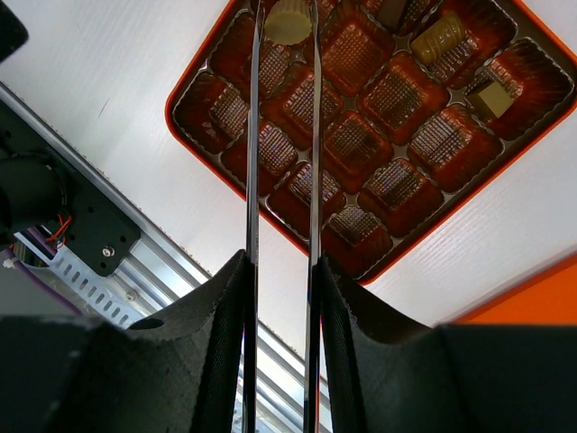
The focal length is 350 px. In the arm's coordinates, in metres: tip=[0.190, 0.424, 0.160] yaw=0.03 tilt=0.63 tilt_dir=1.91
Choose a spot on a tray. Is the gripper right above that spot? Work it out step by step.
Tray: pixel (411, 151)
Spot straight below the gripper: (322, 196)
Error right in the picture ≈ 0.061 m
Error up in the picture ≈ 0.035 m
Picture right, in the arm's axes = (cos(yaw), sin(yaw)) = (cos(0.03), sin(0.03)) = (1.000, 0.030)
Picture up, in the arm's axes = (-sin(yaw), cos(yaw)) = (-0.030, 1.000)
Move = error right × picture right + error up × picture up = 0.061 × (1.000, 0.030) + 0.035 × (-0.030, 1.000) = (0.060, 0.037) m
Target = tip + move = (0.190, 0.424) + (0.060, 0.037) = (0.250, 0.461) m
Distance to move = √(0.060² + 0.037²) = 0.070 m
Lined up (within 0.02 m)? 0.070 ≥ 0.02, so no
